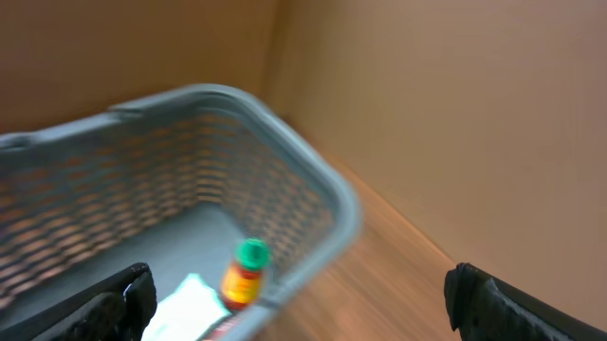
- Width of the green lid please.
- 4 cm
